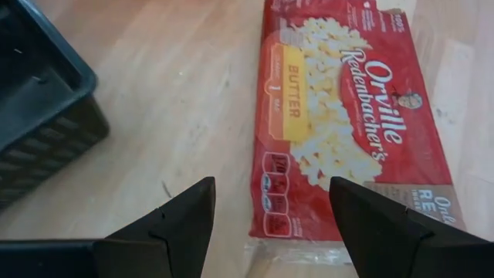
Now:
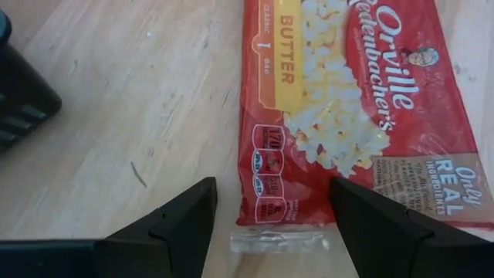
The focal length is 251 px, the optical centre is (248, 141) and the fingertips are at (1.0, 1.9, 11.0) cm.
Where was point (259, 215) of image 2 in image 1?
[268, 229]
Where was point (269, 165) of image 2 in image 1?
[276, 187]
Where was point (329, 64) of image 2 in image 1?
[329, 104]
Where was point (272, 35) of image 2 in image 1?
[281, 80]
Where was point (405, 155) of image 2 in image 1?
[394, 183]
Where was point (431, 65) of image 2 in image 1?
[417, 108]
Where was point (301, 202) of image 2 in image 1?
[304, 220]
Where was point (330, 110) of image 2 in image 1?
[328, 142]
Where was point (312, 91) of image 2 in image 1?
[316, 124]
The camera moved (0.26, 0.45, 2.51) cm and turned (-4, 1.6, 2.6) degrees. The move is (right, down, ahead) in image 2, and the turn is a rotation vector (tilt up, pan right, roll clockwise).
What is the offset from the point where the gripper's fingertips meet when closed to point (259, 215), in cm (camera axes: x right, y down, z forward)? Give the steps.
In image 1: (268, 229)
Lens distortion: small
Corrected for the turn = (268, 229) rotated by (4, -1.6, -2.6) degrees = (264, 209)
Shift in y = 209 - 215 = -6 px, too small to triangulate
Estimated depth: about 10.1 cm
Right of the camera = (x - centre x) * depth / focal length = (259 - 248) * 10.1 / 251 = 0.4 cm
Down from the camera = (y - centre y) * depth / focal length = (215 - 141) * 10.1 / 251 = 3.0 cm
From the fingertips = (right, down, depth) - fingertips = (0.4, 3.0, 10.1) - (1.0, 1.9, 11.0) = (-0.6, 1.1, -0.9) cm
Between the fingers? yes
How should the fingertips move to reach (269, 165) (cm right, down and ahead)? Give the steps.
In image 1: (276, 187)
Lens distortion: small
Corrected for the turn = (276, 187) rotated by (4, -1.6, -2.6) degrees = (270, 168)
Shift in y = 168 - 165 = 3 px, too small to triangulate
Estimated depth: about 10.7 cm
Right of the camera = (x - centre x) * depth / focal length = (269 - 248) * 10.7 / 251 = 0.9 cm
Down from the camera = (y - centre y) * depth / focal length = (165 - 141) * 10.7 / 251 = 1.0 cm
From the fingertips = (right, down, depth) - fingertips = (0.9, 1.0, 10.7) - (1.0, 1.9, 11.0) = (-0.1, -0.9, -0.3) cm
Between the fingers? yes
